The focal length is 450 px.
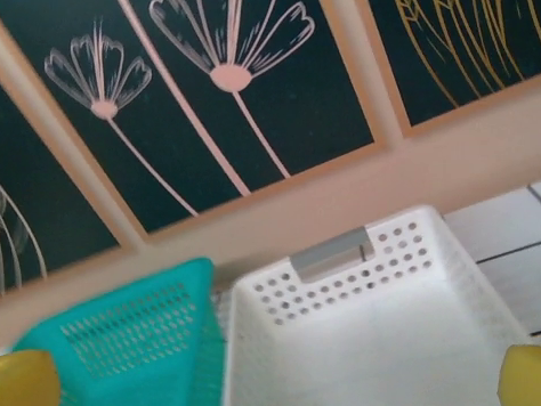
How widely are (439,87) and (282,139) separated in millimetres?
179

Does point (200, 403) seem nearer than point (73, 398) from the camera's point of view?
Yes

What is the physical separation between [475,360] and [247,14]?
38.1 cm

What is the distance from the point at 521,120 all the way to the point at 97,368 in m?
0.56

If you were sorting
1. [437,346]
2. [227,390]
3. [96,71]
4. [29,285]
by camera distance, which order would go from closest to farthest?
[227,390] → [437,346] → [96,71] → [29,285]

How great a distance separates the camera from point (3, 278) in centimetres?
63.0

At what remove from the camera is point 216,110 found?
50.3cm

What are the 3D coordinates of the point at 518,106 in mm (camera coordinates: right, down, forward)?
(270, -105, 489)

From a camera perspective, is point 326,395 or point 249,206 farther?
point 249,206

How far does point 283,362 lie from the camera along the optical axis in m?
0.44

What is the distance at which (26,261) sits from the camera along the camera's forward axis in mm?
613

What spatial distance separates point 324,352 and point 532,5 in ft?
1.30

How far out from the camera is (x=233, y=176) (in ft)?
1.77

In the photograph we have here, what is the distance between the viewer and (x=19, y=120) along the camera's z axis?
516 millimetres

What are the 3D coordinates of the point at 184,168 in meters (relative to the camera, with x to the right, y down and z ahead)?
(-0.103, -0.041, 0.537)

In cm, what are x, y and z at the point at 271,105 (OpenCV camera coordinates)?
(0.1, -10.8, 49.8)

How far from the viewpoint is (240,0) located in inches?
17.64

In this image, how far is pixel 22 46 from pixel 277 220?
34.5 cm

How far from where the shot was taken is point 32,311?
0.66 meters

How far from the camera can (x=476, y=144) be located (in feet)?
1.67

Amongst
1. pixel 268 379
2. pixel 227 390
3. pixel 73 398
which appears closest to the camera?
pixel 227 390

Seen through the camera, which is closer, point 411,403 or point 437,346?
point 411,403

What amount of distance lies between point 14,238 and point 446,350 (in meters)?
0.54
